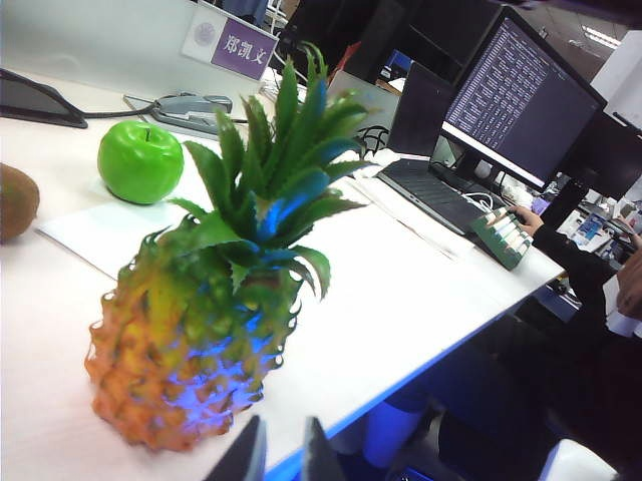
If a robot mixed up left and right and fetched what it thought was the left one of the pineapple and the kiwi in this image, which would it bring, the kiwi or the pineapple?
the pineapple
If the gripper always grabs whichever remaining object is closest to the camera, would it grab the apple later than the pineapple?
yes
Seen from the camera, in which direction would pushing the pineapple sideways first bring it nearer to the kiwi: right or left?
left
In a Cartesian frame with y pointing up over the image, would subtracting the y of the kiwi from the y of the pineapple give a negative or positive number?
negative
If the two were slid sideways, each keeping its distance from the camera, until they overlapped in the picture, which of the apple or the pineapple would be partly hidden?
the apple
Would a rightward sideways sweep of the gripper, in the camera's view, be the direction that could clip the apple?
no
